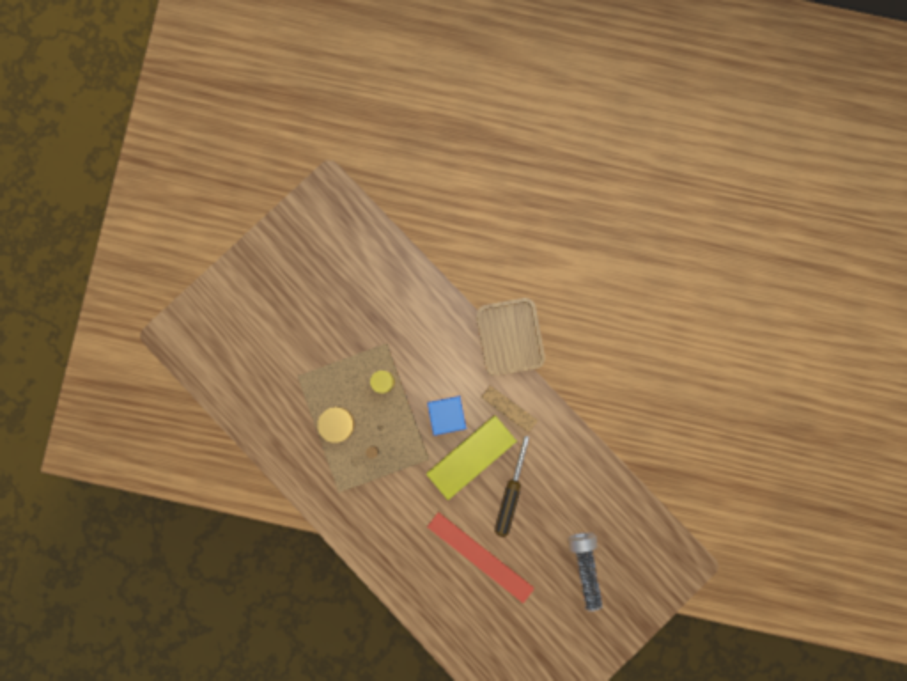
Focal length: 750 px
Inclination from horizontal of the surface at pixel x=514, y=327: 0 degrees
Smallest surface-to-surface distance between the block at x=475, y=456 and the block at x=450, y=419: 0.009 m
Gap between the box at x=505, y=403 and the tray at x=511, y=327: 0.012 m
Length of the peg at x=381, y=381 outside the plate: 0.032 m
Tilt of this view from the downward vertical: 4 degrees
